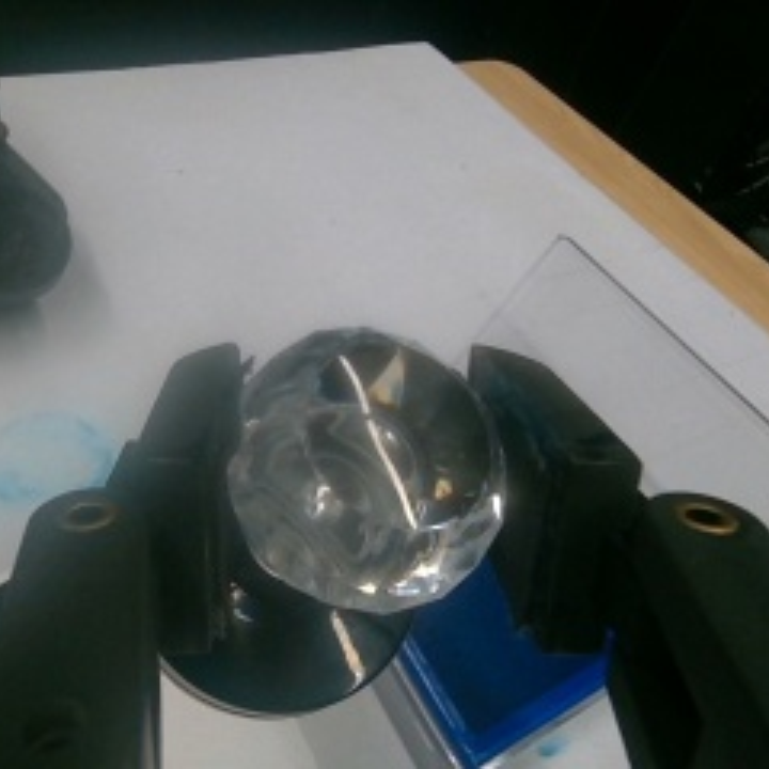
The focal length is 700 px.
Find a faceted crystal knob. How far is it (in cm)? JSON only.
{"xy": [366, 472], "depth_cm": 8.7}
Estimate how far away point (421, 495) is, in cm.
8.6
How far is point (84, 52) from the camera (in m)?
0.583
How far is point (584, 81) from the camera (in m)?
1.376
